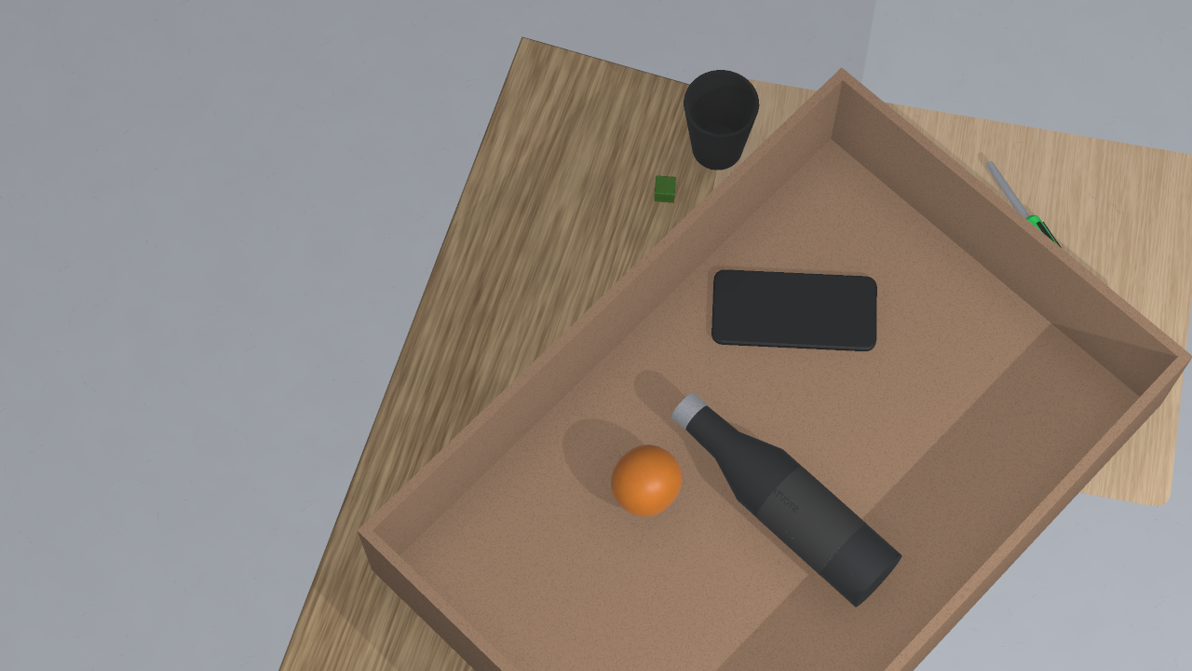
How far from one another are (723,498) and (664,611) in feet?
0.38

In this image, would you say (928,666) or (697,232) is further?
(928,666)

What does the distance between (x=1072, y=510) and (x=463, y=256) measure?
102.8cm

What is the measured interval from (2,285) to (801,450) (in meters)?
1.31

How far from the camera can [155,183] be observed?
2.94 m

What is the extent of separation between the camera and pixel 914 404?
2.02 meters

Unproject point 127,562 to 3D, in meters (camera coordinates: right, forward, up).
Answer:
(-0.574, 2.751, -0.278)

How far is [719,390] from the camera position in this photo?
202.6 cm

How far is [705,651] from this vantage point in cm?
193.7

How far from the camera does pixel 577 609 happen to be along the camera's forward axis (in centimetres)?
195.2

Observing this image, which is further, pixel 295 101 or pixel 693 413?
pixel 295 101

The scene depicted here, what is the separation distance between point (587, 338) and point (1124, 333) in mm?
467

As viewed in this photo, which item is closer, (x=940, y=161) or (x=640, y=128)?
(x=940, y=161)

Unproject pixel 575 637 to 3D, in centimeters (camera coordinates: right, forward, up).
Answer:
(-1.7, 194.3, -26.1)

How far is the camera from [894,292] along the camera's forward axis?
2.06m

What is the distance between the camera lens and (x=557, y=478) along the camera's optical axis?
6.549ft

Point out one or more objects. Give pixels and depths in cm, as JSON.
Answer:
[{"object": "cup", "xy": [720, 116], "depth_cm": 211.0}, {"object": "cube", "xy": [665, 189], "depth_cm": 208.3}]

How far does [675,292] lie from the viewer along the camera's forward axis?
206.1 cm
